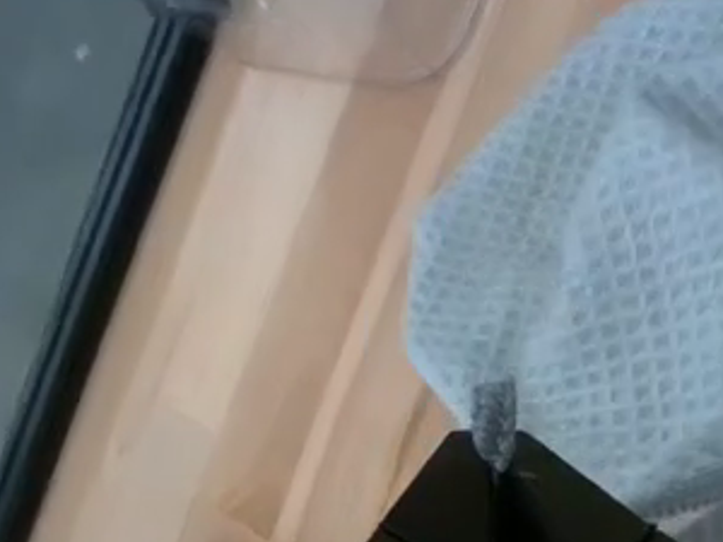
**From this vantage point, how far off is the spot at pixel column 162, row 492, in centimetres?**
The spot at pixel column 162, row 492 sits about 36 cm away.

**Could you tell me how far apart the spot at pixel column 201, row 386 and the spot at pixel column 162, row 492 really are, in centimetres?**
It's about 5 cm.

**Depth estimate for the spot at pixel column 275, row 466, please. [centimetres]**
It's roughly 33 cm from the lens.

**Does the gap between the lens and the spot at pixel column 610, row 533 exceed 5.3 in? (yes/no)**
No

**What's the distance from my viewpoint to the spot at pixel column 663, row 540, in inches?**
Maybe 3 in.

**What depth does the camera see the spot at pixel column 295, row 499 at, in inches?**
Close to 13 in.

